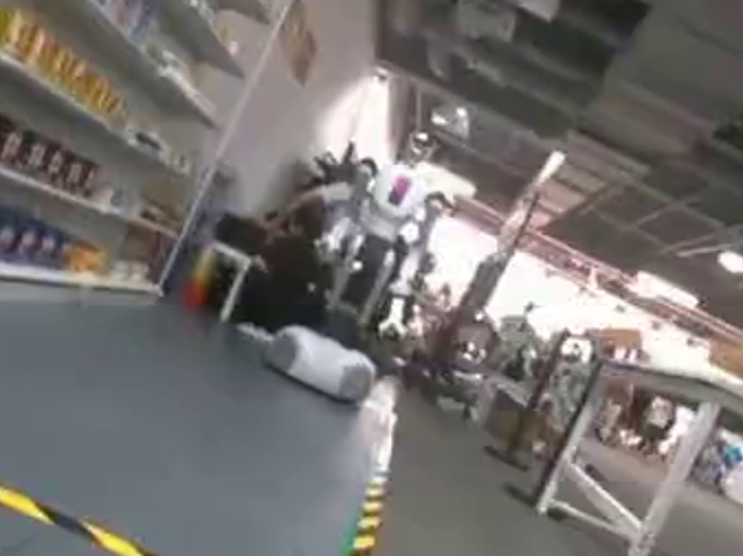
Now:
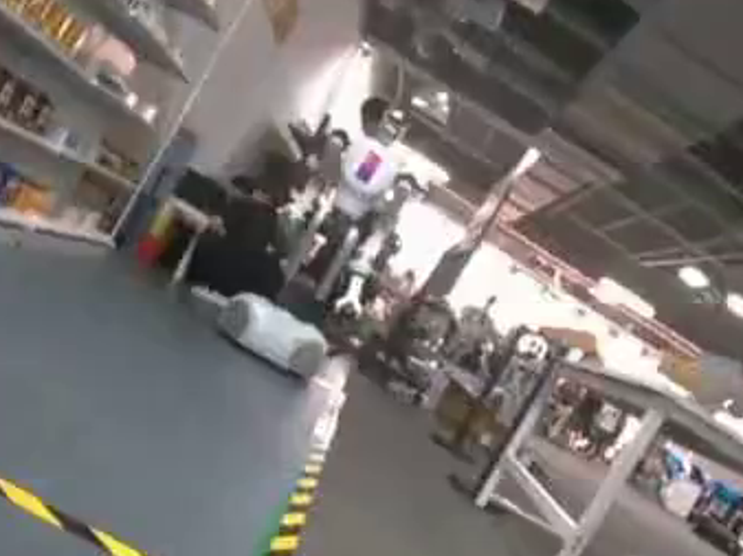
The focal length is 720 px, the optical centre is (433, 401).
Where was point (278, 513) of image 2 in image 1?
[348, 537]
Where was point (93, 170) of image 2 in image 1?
[137, 225]
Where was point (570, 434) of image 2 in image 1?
[621, 432]
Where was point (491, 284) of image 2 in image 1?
[528, 291]
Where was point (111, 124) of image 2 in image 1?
[150, 179]
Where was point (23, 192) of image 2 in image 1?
[76, 253]
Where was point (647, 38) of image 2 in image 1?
[661, 29]
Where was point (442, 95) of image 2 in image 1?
[461, 111]
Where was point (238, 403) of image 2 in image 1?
[296, 434]
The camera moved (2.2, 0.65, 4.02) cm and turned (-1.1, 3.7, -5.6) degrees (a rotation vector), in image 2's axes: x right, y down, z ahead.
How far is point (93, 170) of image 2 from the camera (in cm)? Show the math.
Match in image 1: (137, 225)
Lens distortion: small
With the camera's turn undone = (137, 225) rotated by (1.1, -3.7, 5.6) degrees = (100, 174)
Shift in x = 100 - 93 = 7 px, too small to triangulate
Depth by eye ≈ 412.3 cm
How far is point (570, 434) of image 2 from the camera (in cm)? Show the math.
Match in image 1: (621, 432)
Lens distortion: small
With the camera's turn undone = (621, 432) rotated by (1.1, -3.7, 5.6) degrees = (569, 433)
Shift in x = 569 - 570 = -1 px, too small to triangulate
Depth by eye ≈ 588.3 cm
